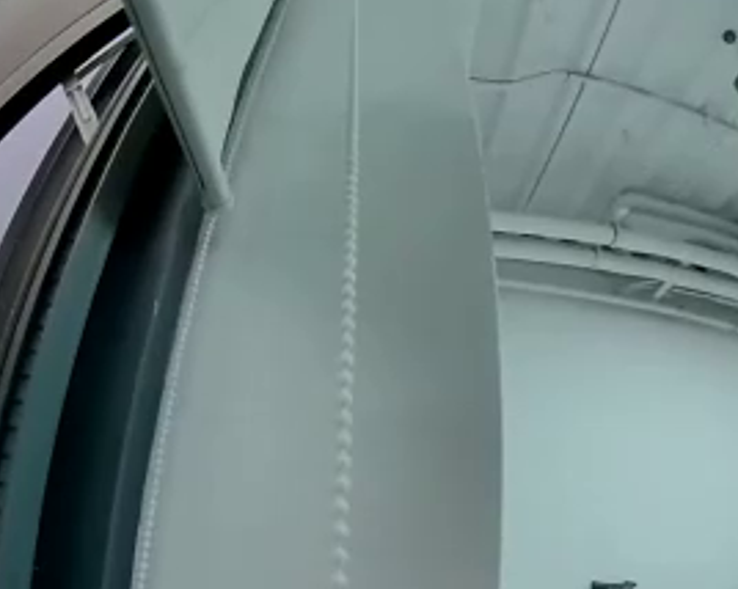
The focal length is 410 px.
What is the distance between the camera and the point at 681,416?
71.41 inches

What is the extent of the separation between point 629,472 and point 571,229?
109.4 cm

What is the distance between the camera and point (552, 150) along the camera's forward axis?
1.805m

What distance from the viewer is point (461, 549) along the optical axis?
0.682 feet

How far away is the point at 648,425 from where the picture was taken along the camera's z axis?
1772 mm

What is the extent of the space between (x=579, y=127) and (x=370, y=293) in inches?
70.25

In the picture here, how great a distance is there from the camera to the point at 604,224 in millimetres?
1724

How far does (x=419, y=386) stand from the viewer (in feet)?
0.863

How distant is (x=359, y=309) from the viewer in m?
0.291

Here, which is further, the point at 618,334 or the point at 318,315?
the point at 618,334

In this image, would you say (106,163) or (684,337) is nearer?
(106,163)

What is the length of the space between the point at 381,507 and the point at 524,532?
5.336ft

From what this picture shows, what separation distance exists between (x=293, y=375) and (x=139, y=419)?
102mm

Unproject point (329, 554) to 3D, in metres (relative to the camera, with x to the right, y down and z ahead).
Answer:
(-0.021, 0.147, 0.203)

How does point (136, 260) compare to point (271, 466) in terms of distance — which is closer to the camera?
point (271, 466)

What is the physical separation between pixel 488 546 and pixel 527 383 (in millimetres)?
1746

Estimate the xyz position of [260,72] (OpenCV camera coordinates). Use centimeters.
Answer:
(-10.8, -24.3, 44.3)

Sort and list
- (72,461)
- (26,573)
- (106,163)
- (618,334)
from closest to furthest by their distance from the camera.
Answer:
(26,573)
(72,461)
(106,163)
(618,334)

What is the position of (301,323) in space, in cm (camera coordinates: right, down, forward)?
(-4.6, 1.9, 28.5)

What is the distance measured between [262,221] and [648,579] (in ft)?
6.936

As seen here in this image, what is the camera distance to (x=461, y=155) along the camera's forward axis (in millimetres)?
381

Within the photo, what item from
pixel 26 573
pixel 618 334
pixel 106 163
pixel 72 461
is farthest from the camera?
pixel 618 334

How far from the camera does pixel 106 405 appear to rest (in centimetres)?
21.3
